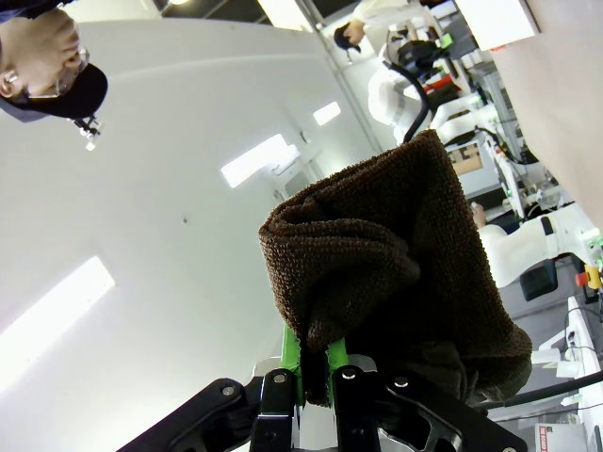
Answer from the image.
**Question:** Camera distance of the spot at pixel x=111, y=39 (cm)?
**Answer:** About 187 centimetres from the camera.

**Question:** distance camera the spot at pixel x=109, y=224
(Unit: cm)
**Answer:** Estimated at 165 centimetres.

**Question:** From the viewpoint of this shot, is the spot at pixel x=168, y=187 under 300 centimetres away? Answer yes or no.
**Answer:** Yes

